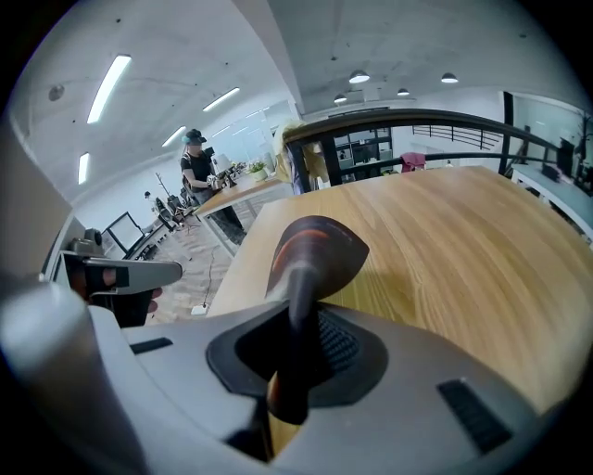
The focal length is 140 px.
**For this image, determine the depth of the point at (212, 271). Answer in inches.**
64.6 in.

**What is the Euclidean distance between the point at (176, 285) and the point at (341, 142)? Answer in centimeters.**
741.2 cm.

